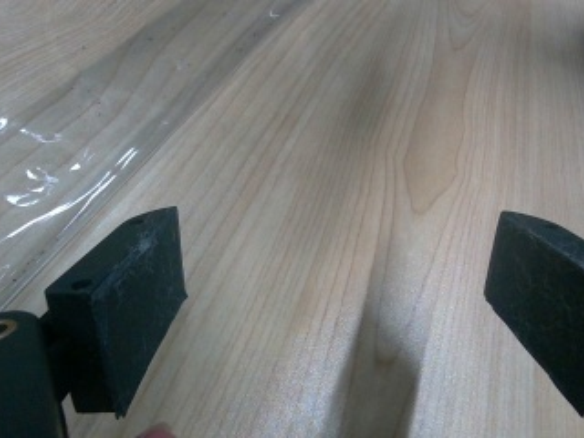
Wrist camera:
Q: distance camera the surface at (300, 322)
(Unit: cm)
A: 11.1
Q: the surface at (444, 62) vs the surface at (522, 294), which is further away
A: surface at (444, 62)
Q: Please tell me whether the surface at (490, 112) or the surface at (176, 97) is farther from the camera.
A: surface at (490, 112)
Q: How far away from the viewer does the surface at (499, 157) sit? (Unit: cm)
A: 17.3
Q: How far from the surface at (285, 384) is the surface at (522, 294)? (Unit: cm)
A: 6.0
